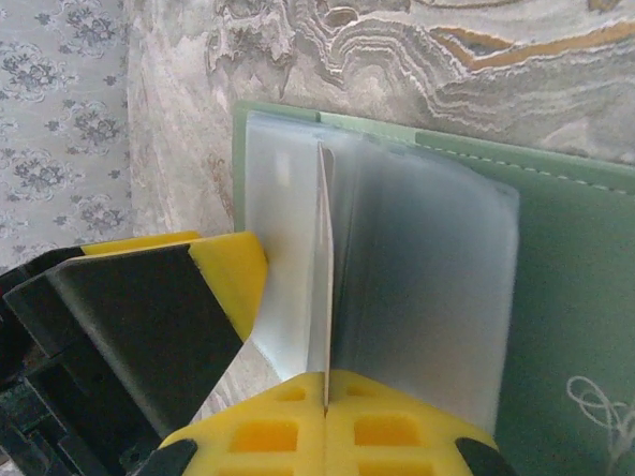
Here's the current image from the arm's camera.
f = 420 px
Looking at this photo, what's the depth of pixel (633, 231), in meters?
Depth: 0.063 meters.
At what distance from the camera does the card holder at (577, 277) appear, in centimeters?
It's about 7.1 centimeters away.
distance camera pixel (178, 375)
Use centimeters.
Its depth is about 12.1 centimeters.
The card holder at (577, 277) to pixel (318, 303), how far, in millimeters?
Best guess: 89 millimeters.
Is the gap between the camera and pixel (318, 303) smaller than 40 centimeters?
Yes.
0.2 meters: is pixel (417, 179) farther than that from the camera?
No.
